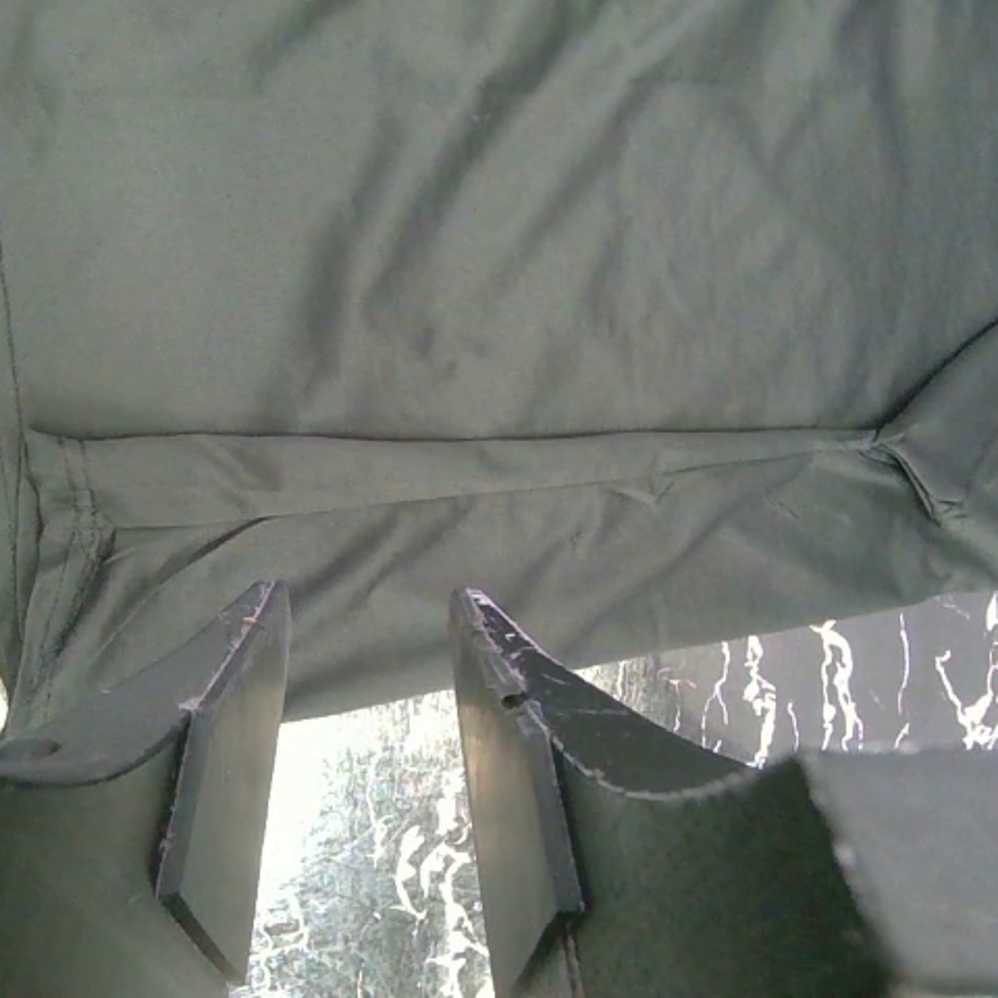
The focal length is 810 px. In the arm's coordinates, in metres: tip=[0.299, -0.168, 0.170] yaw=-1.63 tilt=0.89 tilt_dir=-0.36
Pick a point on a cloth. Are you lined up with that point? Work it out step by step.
Cloth: pixel (618, 317)
Where the gripper would land if lowered vertically: (221, 545)
Error right in the image ≈ 0.169 m
Error up in the image ≈ 0.098 m
Image right, in the arm's axes = (cos(yaw), sin(yaw)) = (cos(-1.63), sin(-1.63)) = (-0.059, -0.998)
Image up, in the arm's axes = (-sin(yaw), cos(yaw)) = (0.998, -0.059)
Move = error right × image right + error up × image up = 0.169 × (-0.059, -0.998) + 0.098 × (0.998, -0.059) = (0.088, -0.174) m
Goal = tip + move = (0.299, -0.168) + (0.088, -0.174) = (0.387, -0.342) m
Length of the move = √(0.088² + (-0.174)²) = 0.195 m
Lined up (within 0.02 m)? 0.195 ≥ 0.02, so no
